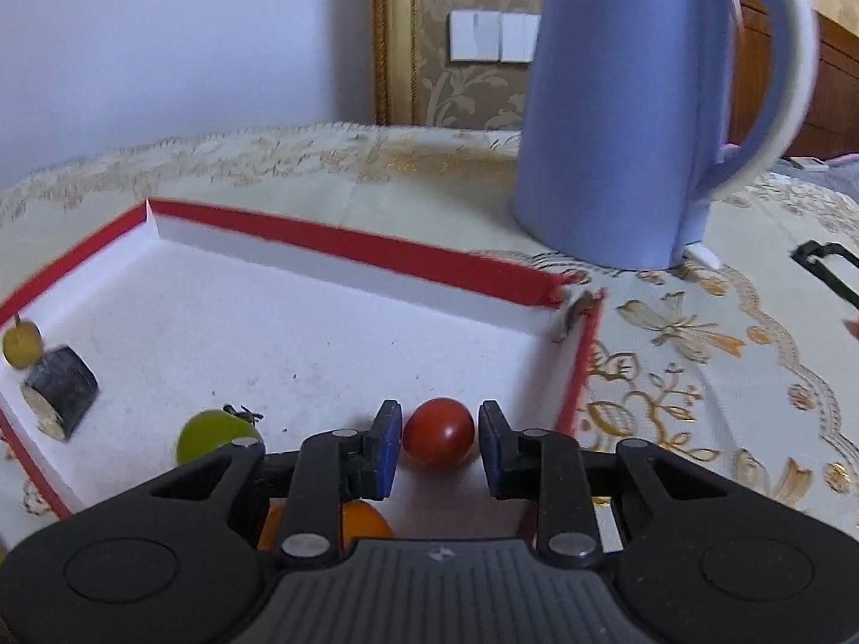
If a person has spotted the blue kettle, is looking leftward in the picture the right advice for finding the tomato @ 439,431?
yes
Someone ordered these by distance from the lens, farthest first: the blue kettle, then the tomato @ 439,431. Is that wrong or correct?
correct
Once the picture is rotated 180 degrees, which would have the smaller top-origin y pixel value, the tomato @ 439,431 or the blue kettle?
the tomato
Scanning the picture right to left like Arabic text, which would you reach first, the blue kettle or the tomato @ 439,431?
the blue kettle
